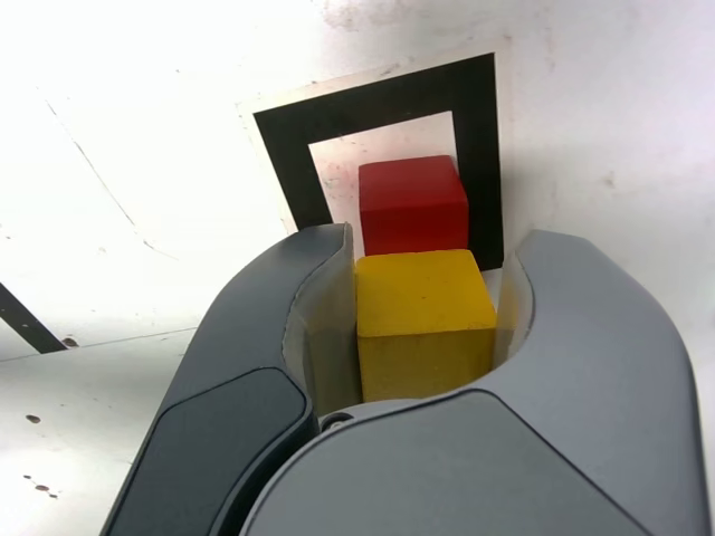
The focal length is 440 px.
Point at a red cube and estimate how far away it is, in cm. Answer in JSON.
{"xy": [413, 200], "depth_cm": 16.4}
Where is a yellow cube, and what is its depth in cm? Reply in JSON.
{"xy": [426, 309], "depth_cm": 12.6}
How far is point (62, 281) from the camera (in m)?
0.24
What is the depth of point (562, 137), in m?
0.18
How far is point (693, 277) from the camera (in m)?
0.23
